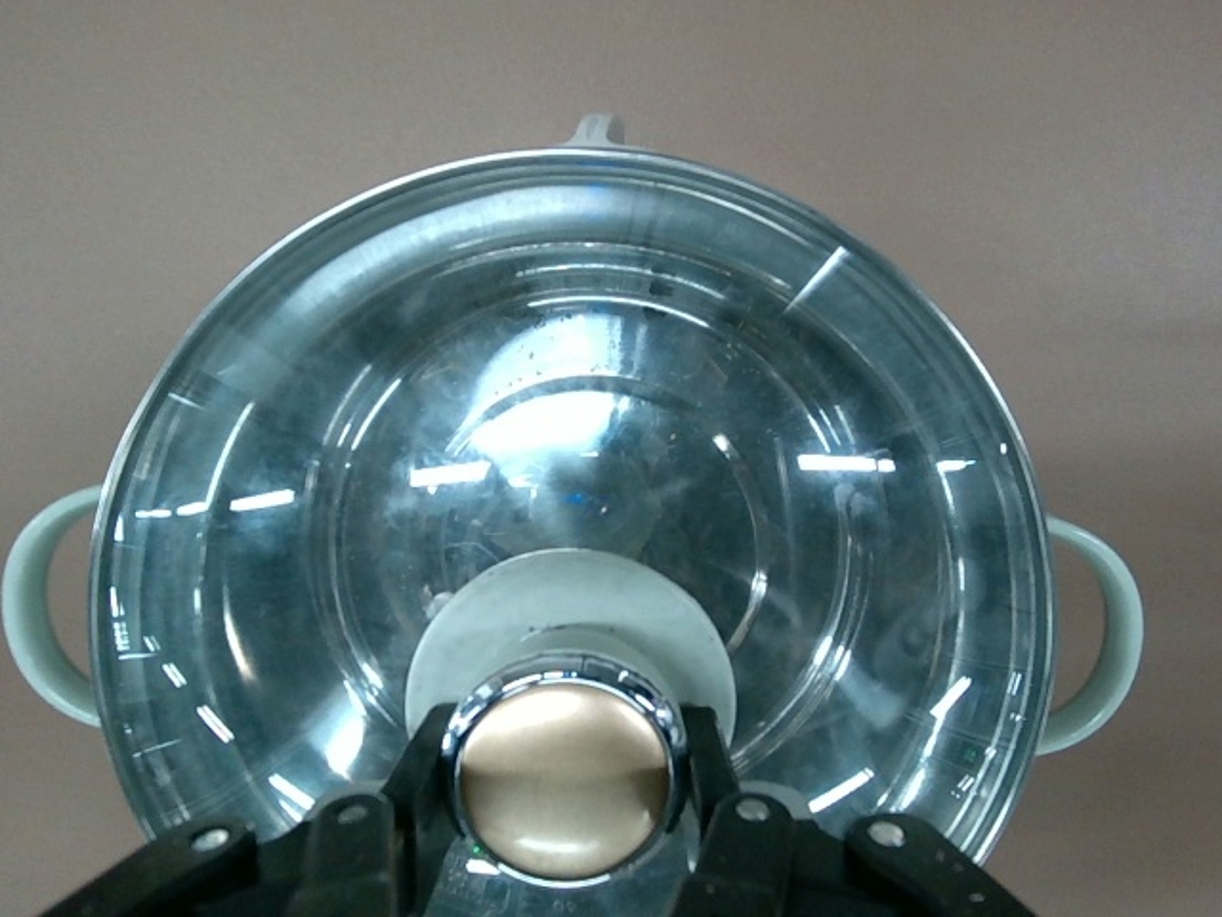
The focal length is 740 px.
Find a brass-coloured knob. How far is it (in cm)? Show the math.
Pixel: (564, 767)
Edge pixels: (482, 718), (647, 841)
Size in pixels = √((647 - 482)² + (841 - 718)²) = 206 px
Actual size ≈ 3.7 cm
Distance = focal length · actual size / size in pixels = 740 · 3.7 / 206 = 13.3 cm
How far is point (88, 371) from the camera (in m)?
0.308
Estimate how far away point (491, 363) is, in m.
0.208
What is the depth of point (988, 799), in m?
0.195
